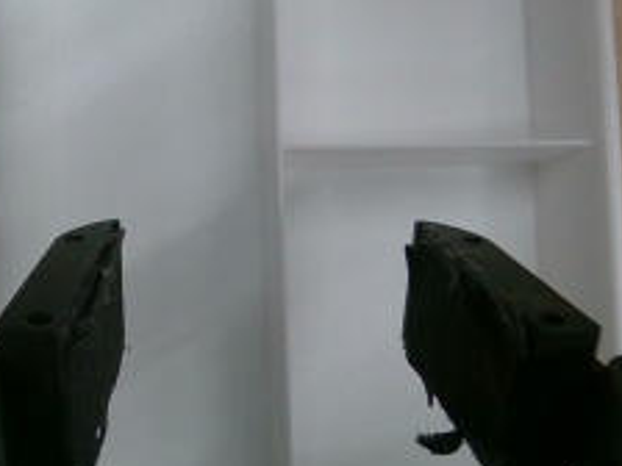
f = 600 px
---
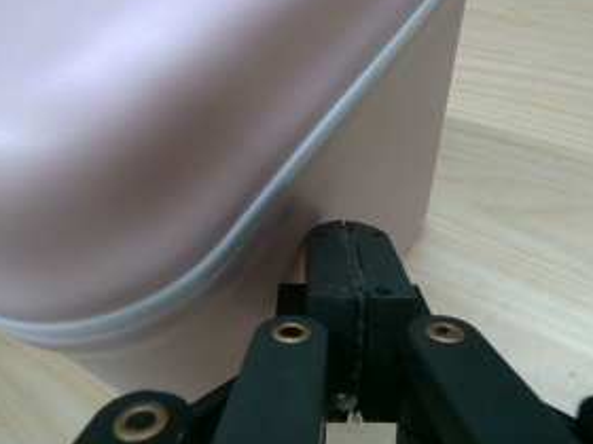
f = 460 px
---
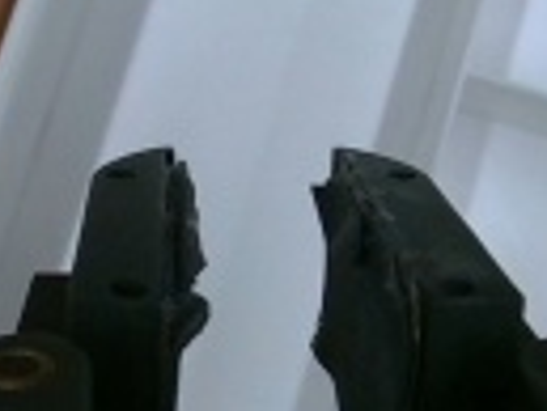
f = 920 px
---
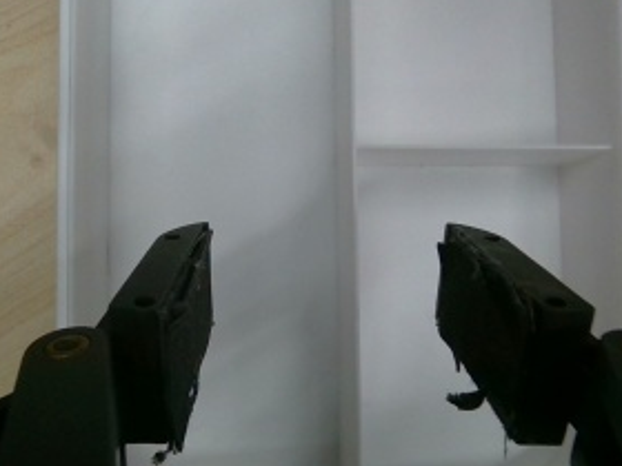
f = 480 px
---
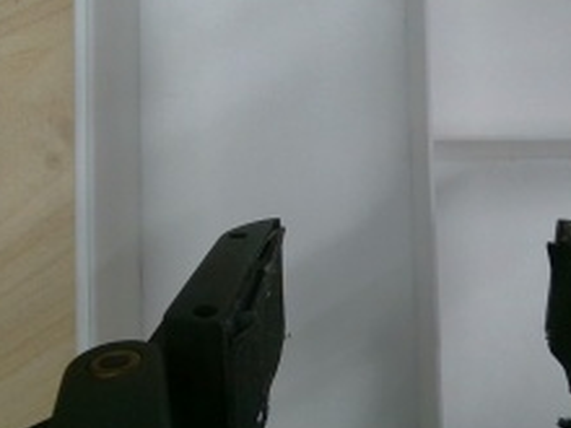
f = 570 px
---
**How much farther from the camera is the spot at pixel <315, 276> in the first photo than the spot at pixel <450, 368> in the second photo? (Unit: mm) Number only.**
102

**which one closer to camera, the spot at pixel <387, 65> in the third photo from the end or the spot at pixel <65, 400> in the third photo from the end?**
spot at pixel <65, 400> in the third photo from the end

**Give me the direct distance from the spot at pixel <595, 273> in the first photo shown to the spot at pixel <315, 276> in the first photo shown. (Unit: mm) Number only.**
68

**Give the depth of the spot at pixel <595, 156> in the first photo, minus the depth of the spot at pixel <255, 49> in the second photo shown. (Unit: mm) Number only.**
82

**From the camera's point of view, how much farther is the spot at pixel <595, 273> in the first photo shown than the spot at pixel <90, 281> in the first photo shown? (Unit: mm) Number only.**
76

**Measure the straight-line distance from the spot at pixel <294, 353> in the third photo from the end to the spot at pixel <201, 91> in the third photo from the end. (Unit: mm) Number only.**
58

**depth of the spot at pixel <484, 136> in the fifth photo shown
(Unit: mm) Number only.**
140

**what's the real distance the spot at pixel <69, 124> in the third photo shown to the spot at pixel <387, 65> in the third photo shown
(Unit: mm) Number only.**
67

